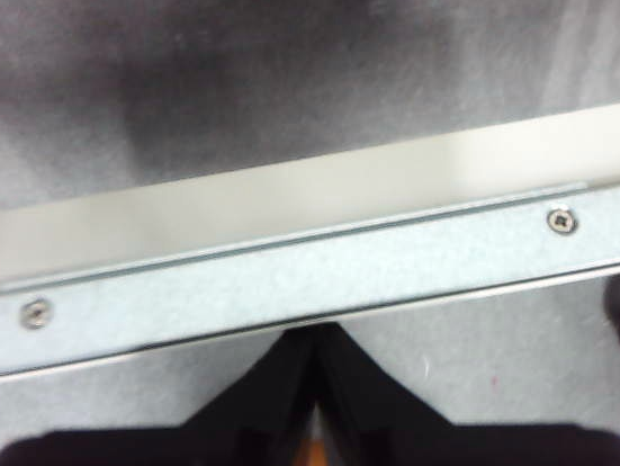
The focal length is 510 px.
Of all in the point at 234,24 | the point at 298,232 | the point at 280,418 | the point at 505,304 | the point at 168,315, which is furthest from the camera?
the point at 505,304

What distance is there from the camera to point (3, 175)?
220 mm

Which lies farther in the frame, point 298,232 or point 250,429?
point 298,232

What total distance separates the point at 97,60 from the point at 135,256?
0.348ft

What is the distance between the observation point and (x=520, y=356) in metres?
0.248

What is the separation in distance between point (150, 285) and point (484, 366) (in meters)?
0.185

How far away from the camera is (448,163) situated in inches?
6.44

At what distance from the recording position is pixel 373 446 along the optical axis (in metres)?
0.065

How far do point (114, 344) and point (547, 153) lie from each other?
0.135m

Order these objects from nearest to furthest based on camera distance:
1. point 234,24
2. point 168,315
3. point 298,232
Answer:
1. point 168,315
2. point 298,232
3. point 234,24

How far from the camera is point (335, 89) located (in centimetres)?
21.8

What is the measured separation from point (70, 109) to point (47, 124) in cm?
1.2

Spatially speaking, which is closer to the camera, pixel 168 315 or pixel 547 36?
pixel 168 315

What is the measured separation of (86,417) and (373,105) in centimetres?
19.7

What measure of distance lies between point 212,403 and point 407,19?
0.183m

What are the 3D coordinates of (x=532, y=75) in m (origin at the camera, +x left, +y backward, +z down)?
(-0.096, -0.220, -0.068)

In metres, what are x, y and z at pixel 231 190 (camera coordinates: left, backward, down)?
(0.026, -0.170, -0.014)

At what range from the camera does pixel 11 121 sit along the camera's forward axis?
0.707 ft

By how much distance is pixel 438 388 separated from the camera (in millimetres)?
250

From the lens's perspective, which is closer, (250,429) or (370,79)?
(250,429)

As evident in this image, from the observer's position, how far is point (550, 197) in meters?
0.124

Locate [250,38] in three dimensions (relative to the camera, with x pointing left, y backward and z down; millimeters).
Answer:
(25, -213, -81)

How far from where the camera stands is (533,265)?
0.113m
